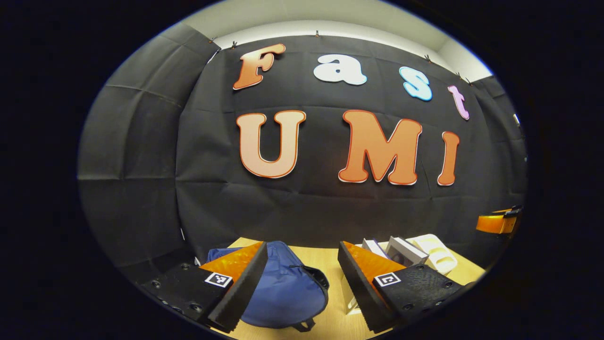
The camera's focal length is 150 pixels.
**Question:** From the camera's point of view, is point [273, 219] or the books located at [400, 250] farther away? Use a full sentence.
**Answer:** Looking at the books located at [400, 250] and point [273, 219], the one further back is point [273, 219].

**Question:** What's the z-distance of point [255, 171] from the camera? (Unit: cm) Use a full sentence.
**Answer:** The range from the camera to point [255, 171] is 62.8 centimetres.

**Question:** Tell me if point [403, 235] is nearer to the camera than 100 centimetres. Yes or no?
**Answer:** Yes.

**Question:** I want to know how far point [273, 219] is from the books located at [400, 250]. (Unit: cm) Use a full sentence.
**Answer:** The vector from point [273, 219] to the books located at [400, 250] has a length of 54.0 centimetres.

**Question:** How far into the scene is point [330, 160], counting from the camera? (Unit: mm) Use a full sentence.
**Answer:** The depth of point [330, 160] is 582 millimetres.

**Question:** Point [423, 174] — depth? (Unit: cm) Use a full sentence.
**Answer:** The z-distance from the camera to point [423, 174] is 54.9 centimetres.

